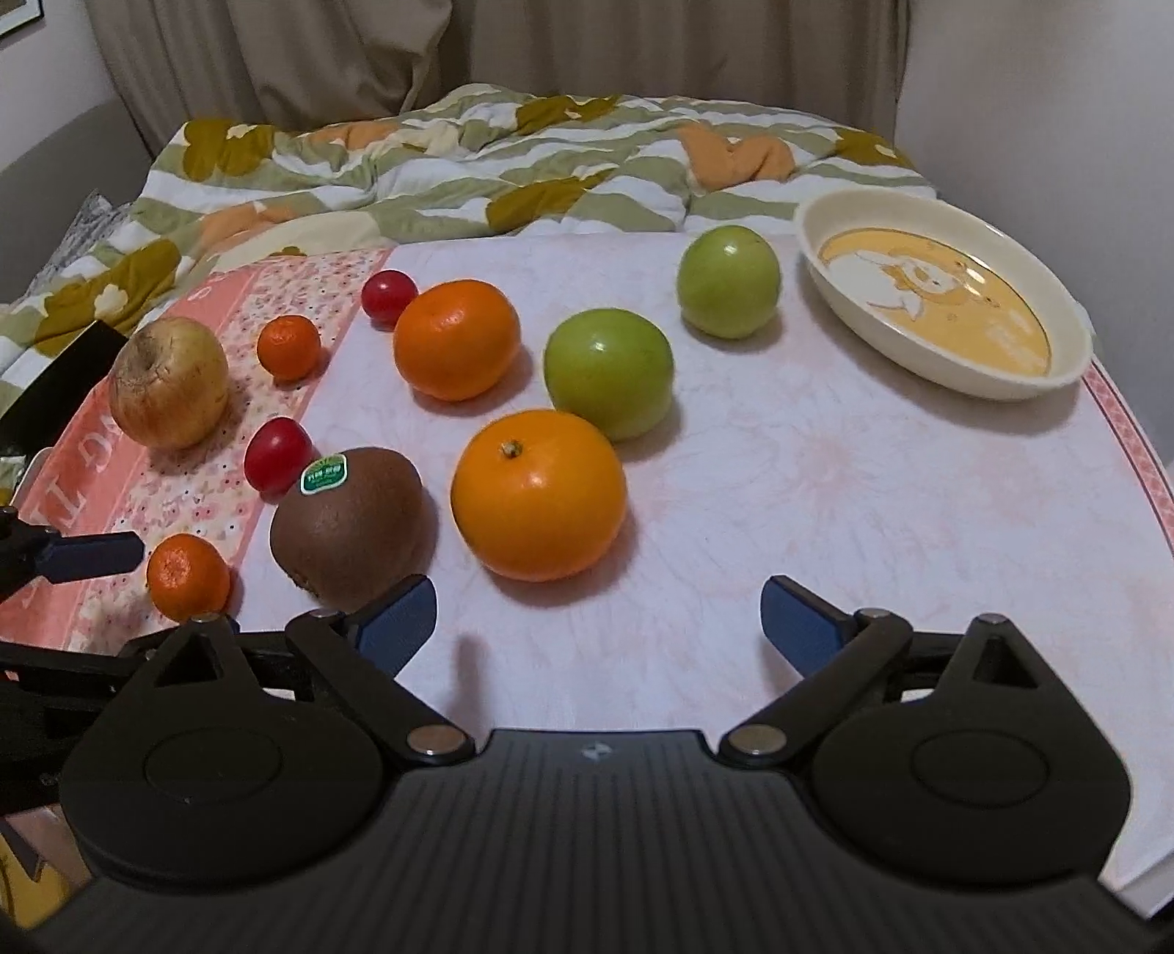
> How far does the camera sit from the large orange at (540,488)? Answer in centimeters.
16 cm
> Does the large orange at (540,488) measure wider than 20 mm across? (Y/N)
Y
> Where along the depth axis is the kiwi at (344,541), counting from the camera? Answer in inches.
6 in
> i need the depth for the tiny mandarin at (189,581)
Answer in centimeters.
16 cm
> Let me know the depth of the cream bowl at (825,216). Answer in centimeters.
31 cm
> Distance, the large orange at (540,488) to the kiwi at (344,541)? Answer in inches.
3 in
